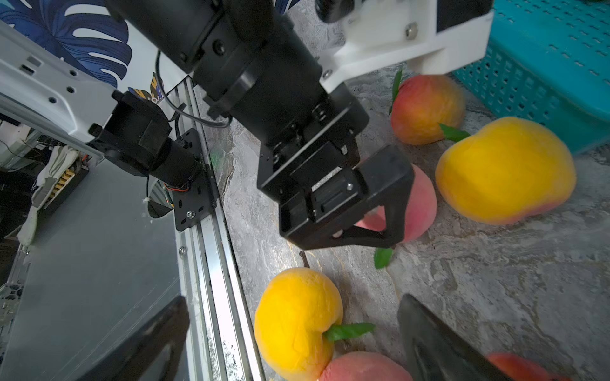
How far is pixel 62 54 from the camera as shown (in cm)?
44.2

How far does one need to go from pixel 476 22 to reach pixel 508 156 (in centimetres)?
9.3

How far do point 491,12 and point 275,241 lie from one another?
25.5cm

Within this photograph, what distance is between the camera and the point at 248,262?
10.97 inches

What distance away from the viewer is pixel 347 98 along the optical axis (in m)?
0.10

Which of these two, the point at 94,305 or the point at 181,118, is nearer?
the point at 94,305

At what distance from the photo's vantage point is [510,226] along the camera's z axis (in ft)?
0.62

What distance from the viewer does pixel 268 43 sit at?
0.340 ft

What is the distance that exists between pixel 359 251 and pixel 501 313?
4.59 inches

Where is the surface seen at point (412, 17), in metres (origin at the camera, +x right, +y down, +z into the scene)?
(0.060, -0.080, 0.108)

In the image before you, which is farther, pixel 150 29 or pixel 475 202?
pixel 475 202

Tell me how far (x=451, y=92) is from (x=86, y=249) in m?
0.64

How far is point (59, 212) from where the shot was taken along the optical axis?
0.53 meters

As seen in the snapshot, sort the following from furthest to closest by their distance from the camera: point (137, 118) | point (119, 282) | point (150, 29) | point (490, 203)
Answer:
1. point (119, 282)
2. point (137, 118)
3. point (490, 203)
4. point (150, 29)

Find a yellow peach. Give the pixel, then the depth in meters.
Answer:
(296, 317), 0.162 meters

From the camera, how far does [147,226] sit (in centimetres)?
37.9

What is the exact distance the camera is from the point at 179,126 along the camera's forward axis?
1.543ft

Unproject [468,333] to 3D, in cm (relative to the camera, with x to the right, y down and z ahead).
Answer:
(14.1, 11.1, 17.3)
